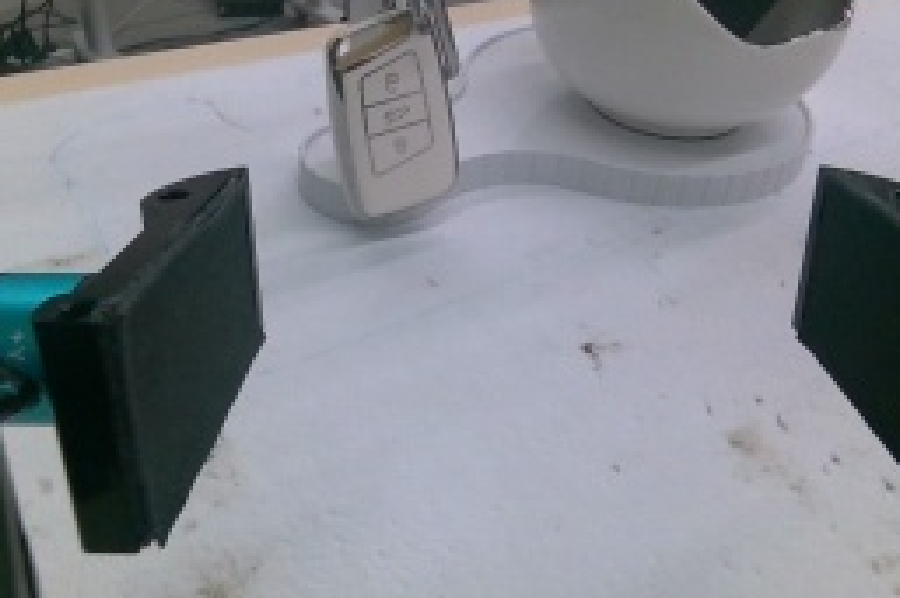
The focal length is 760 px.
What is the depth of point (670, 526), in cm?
18.9
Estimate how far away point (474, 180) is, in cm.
30.8
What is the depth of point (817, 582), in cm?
18.0
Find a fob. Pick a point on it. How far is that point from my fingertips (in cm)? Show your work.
Where the fingertips would meet: at (527, 256), depth ≈ 11.4 cm
Fob: at (386, 82), depth ≈ 24.5 cm
Ahead = object depth − fingertip depth = 24.5 − 11.4 = 13.1 cm
Right of the fingertips ≈ -3.4 cm
Down from the fingertips ≈ -4.7 cm
Straight-line distance = √(ahead² + right² + down²) = √(13.1² + (-3.4)² + (-4.7)²) = 14.3 cm
